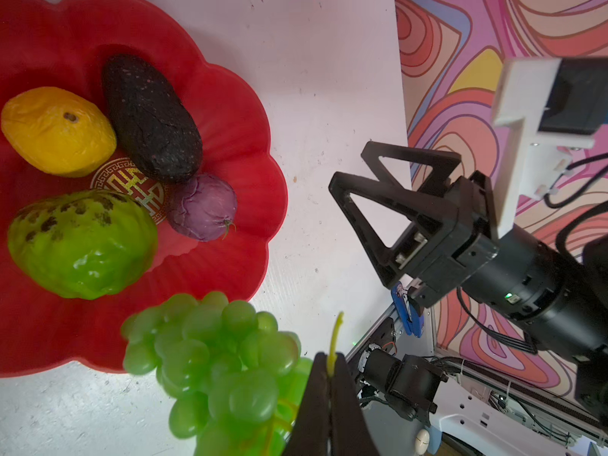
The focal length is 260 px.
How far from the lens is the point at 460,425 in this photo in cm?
34.1

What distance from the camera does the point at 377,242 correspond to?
0.172 meters

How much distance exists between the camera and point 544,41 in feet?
1.184

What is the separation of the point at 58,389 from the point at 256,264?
0.586 feet

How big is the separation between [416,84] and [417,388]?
54.9 cm

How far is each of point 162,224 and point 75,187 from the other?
65 mm

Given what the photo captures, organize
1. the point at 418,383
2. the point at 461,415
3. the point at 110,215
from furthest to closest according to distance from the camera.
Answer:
the point at 418,383 > the point at 461,415 > the point at 110,215

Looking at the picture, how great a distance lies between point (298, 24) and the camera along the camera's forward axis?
32.7 centimetres

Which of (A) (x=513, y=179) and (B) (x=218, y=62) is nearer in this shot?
(A) (x=513, y=179)

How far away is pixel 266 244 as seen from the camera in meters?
0.278

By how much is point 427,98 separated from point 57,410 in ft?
2.233

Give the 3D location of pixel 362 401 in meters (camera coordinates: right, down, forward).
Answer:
(0.120, 0.324, 0.506)

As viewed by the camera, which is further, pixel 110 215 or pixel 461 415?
pixel 461 415

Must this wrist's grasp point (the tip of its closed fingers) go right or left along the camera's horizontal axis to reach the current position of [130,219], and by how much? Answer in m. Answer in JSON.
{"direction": "left", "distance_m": 0.124}

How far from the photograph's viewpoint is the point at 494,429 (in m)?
0.321

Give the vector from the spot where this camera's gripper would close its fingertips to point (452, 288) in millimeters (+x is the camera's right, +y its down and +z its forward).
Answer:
(85, -14, 56)

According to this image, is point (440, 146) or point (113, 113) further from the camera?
point (440, 146)

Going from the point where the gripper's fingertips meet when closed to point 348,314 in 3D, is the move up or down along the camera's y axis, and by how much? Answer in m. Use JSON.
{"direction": "down", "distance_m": 0.098}

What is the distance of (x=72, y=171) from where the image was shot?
188 mm

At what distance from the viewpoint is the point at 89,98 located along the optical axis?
0.210 metres

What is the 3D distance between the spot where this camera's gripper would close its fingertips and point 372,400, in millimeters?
512

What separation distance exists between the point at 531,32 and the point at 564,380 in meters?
0.666

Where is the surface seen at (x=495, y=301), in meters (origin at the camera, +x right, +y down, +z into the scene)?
(0.133, 0.048, 0.165)

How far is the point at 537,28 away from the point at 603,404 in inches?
19.15

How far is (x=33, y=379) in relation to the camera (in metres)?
0.219

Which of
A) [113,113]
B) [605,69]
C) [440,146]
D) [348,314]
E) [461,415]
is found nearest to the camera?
[605,69]

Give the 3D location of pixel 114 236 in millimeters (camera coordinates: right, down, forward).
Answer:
(-120, 5, 176)
